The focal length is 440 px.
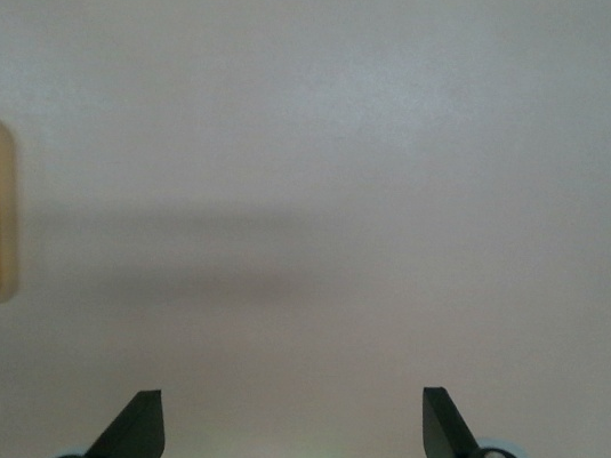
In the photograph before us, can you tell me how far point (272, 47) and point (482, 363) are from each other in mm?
555

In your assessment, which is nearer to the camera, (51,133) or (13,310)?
(51,133)

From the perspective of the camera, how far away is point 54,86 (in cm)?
60.0

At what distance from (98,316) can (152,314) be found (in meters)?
0.080

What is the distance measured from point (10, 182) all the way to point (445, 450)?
68.9 cm

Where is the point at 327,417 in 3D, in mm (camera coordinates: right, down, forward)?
(35, 298, 691)

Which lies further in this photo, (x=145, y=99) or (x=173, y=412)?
(x=173, y=412)

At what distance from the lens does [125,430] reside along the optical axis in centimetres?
12.3

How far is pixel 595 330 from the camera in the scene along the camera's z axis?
0.655 meters

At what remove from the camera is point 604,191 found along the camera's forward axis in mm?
613

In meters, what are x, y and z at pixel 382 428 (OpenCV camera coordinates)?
(0.122, 0.319, 0.694)

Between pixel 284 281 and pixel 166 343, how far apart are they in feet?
0.673

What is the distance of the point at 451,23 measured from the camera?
574 mm

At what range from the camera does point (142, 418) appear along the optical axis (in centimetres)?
13.3

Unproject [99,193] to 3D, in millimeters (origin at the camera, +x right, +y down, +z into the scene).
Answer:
(-287, -49, 628)

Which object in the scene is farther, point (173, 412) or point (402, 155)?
point (173, 412)

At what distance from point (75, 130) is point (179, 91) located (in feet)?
0.502

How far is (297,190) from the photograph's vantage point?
0.622 metres

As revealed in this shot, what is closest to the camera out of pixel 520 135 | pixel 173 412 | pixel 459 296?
pixel 520 135

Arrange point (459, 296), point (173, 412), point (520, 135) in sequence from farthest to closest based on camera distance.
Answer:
point (173, 412)
point (459, 296)
point (520, 135)

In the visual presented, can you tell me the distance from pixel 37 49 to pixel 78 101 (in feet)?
0.262

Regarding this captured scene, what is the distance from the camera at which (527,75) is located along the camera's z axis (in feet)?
1.919

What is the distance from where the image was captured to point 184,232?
63.7 cm
